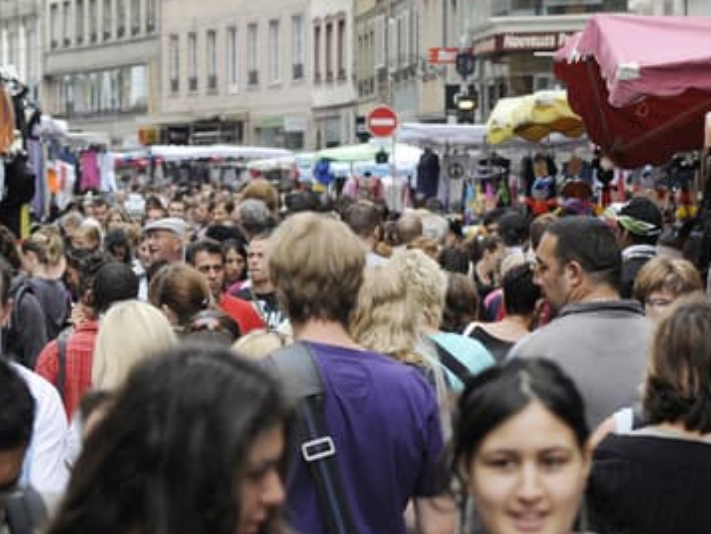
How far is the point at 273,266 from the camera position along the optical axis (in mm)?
6627

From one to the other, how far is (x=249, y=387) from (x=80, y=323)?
6342mm

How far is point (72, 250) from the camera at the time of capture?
19.3 m

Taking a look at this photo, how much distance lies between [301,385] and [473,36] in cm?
5245

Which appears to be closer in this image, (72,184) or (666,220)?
(666,220)

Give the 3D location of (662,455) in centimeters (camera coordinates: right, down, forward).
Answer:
(69, 43, 610)

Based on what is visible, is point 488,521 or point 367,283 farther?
point 367,283

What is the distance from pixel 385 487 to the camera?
6364 mm

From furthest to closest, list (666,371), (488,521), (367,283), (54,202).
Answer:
1. (54,202)
2. (367,283)
3. (666,371)
4. (488,521)

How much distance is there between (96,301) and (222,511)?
6.38 m

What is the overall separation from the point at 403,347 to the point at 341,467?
1362 mm

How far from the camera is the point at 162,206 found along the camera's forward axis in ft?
102

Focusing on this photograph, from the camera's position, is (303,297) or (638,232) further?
(638,232)

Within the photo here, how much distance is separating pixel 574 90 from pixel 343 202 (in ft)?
6.75

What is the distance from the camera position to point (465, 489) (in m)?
4.73

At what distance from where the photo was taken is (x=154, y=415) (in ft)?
12.4

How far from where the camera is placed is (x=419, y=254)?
9458 millimetres

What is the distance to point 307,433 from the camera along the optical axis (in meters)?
6.27

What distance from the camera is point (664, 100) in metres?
16.7

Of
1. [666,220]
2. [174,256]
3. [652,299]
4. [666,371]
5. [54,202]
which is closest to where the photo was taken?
[666,371]

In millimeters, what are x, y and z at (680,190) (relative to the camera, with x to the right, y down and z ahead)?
(2630, -622, 21897)

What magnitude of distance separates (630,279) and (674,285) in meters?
2.75

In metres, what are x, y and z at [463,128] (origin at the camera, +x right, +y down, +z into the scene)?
(1.31, -1.69, 32.88)
